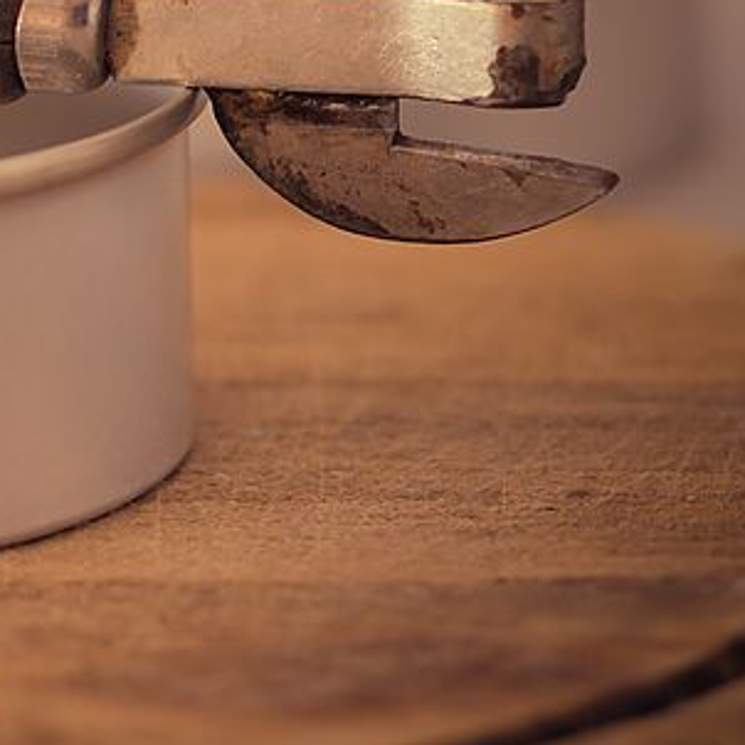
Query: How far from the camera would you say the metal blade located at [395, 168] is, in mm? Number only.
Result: 478
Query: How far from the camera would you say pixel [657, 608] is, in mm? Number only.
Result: 468
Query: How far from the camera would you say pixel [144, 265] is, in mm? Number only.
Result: 492
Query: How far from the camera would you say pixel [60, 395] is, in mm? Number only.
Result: 486
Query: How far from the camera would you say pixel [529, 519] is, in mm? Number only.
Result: 493
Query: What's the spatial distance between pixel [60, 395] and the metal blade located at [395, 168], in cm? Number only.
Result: 4.0
